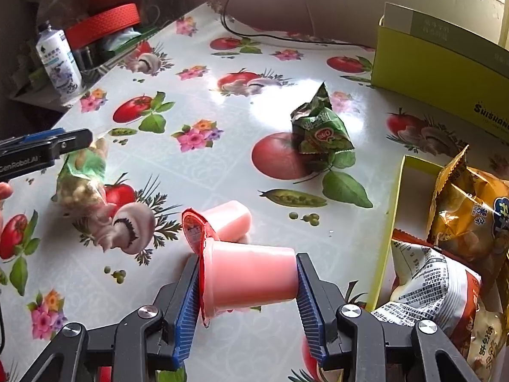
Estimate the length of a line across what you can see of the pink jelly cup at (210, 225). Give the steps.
Actual span ≈ 5.2 cm
Edge pixels: (184, 233), (250, 213)
Span in pixels = √((250 - 184)² + (233 - 213)²) = 69 px
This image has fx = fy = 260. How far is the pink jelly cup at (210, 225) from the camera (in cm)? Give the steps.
Depth = focal length × actual span / span in pixels = 260 × 5.2 / 69 = 19.6 cm
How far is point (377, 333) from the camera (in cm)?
6.5
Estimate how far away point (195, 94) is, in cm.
35.5
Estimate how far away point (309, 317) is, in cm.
8.4
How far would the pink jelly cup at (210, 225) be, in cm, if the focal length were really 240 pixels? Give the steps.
Depth = focal length × actual span / span in pixels = 240 × 5.2 / 69 = 18.1 cm
